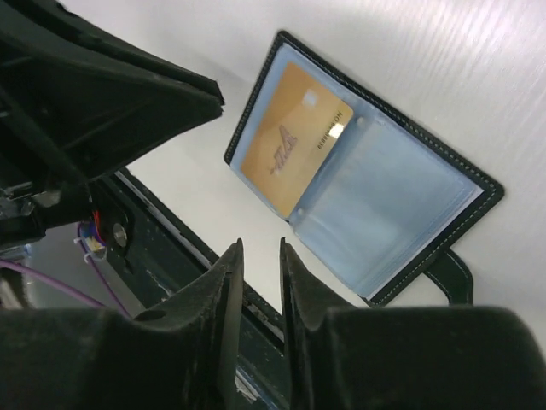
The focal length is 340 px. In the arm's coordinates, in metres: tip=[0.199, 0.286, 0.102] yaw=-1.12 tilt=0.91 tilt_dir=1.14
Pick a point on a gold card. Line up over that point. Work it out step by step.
Gold card: at (304, 120)
Going straight down, the gripper lands at: (343, 217)
Offset right in the image ≈ -0.023 m
Offset up in the image ≈ 0.059 m
Image right, in the arm's axes = (cos(yaw), sin(yaw)) = (cos(-1.12), sin(-1.12)) = (0.436, -0.900)
Image up, in the arm's axes = (-sin(yaw), cos(yaw)) = (0.900, 0.436)
Move = offset right × image right + offset up × image up = -0.023 × (0.436, -0.900) + 0.059 × (0.900, 0.436) = (0.043, 0.046) m
Target = tip + move = (0.199, 0.286) + (0.043, 0.046) = (0.242, 0.332) m
Length of the move = √(0.043² + 0.046²) = 0.063 m
Already lined up (within 0.02 m)? 0.063 ≥ 0.02, so no
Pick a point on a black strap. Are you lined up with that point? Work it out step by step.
Black strap: at (448, 272)
Going straight down, the gripper lands at: (343, 217)
Offset right in the image ≈ 0.061 m
Offset up in the image ≈ -0.023 m
Image right, in the arm's axes = (cos(yaw), sin(yaw)) = (cos(-1.12), sin(-1.12)) = (0.436, -0.900)
Image up, in the arm's axes = (-sin(yaw), cos(yaw)) = (0.900, 0.436)
Move = offset right × image right + offset up × image up = 0.061 × (0.436, -0.900) + (-0.023) × (0.900, 0.436) = (0.006, -0.065) m
Target = tip + move = (0.199, 0.286) + (0.006, -0.065) = (0.205, 0.221) m
Length of the move = √(0.006² + (-0.065)²) = 0.065 m
Lined up (within 0.02 m)? 0.065 ≥ 0.02, so no
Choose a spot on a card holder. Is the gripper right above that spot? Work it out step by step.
Card holder: at (381, 208)
Going straight down, the gripper lands at: (343, 217)
Offset right in the image ≈ 0.024 m
Offset up in the image ≈ 0.008 m
Image right, in the arm's axes = (cos(yaw), sin(yaw)) = (cos(-1.12), sin(-1.12)) = (0.436, -0.900)
Image up, in the arm's axes = (-sin(yaw), cos(yaw)) = (0.900, 0.436)
Move = offset right × image right + offset up × image up = 0.024 × (0.436, -0.900) + 0.008 × (0.900, 0.436) = (0.018, -0.018) m
Target = tip + move = (0.199, 0.286) + (0.018, -0.018) = (0.217, 0.268) m
Length of the move = √(0.018² + (-0.018)²) = 0.025 m
Lined up (within 0.02 m)? 0.025 ≥ 0.02, so no
